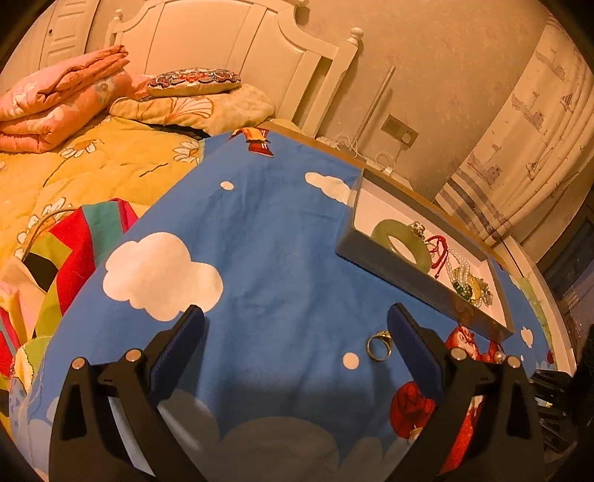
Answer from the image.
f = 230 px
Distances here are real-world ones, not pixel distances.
A straight line from the spot at [423, 413] to the spot at [172, 304] would be 0.193 meters long.
The spot at [287, 131] sits 0.402 meters from the camera.
Measured from the camera, the closer of the spot at [423, 413] and the spot at [184, 394] is the spot at [184, 394].
In this image, the depth of the spot at [388, 82] is roughly 0.714 meters.
